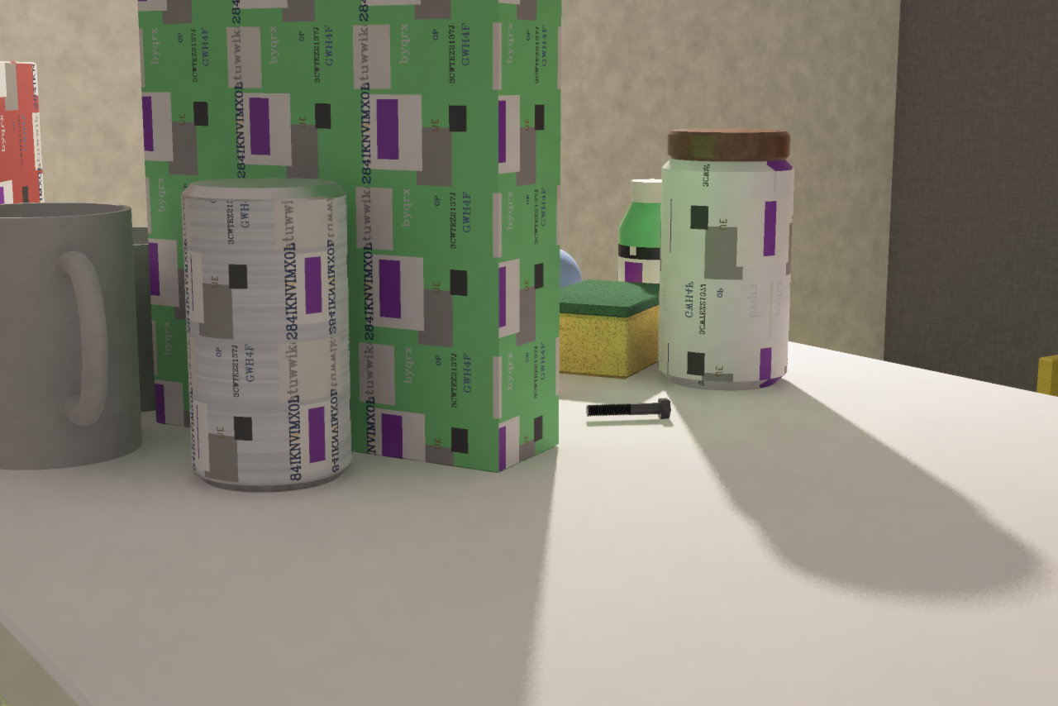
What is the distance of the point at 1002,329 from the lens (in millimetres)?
4806

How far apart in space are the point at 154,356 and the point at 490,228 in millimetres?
198

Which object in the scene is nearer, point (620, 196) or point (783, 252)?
point (783, 252)

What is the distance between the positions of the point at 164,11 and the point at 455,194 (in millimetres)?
172

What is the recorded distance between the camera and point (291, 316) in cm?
58.2

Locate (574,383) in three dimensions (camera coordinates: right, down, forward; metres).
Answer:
(0.025, 0.016, 0.810)

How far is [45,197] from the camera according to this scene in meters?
3.607

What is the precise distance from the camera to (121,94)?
3668 mm

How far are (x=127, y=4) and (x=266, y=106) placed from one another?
3.203 m

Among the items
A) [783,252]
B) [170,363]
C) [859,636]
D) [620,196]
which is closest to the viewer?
[859,636]

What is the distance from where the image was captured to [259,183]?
599 mm

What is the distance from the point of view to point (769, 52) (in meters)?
4.761

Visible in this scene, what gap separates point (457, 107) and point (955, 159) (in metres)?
4.561

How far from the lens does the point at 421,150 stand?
0.617 metres

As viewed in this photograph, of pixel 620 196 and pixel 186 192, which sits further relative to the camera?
pixel 620 196

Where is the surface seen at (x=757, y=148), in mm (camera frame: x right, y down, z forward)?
(118, -106, 767)

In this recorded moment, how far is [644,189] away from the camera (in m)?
0.935
